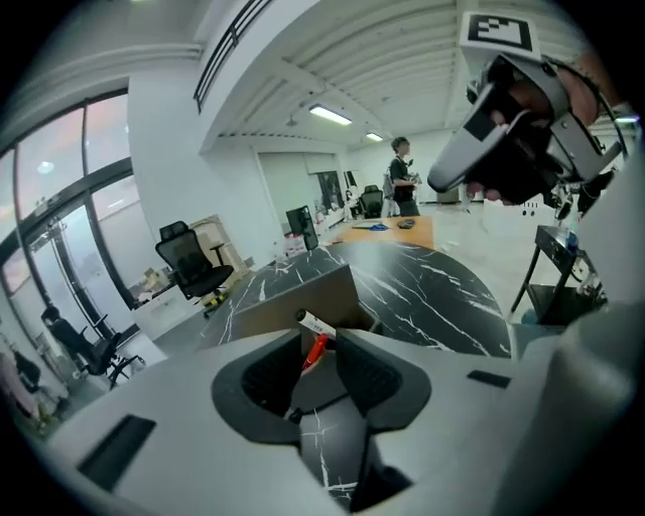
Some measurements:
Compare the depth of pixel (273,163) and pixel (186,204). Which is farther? pixel (273,163)
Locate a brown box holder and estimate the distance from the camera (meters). (292,302), 0.2 m
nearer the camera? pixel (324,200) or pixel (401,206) pixel (401,206)
